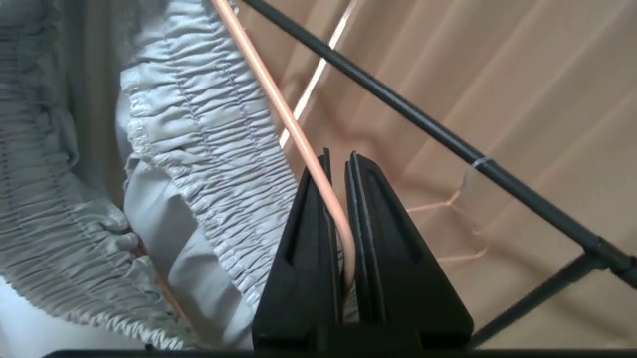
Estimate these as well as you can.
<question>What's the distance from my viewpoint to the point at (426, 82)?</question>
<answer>Close to 25.3 inches.</answer>
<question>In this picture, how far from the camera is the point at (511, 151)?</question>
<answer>It's about 25.0 inches away.</answer>
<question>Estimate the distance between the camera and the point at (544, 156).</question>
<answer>24.2 inches, roughly.</answer>
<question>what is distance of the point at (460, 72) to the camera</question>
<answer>Maybe 23.9 inches.</answer>
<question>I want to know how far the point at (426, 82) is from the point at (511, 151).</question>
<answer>8.5 inches</answer>
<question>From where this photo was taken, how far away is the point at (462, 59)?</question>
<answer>Close to 23.5 inches.</answer>
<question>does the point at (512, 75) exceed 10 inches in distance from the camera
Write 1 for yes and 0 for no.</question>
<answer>1</answer>
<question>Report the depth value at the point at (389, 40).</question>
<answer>Roughly 25.2 inches.</answer>
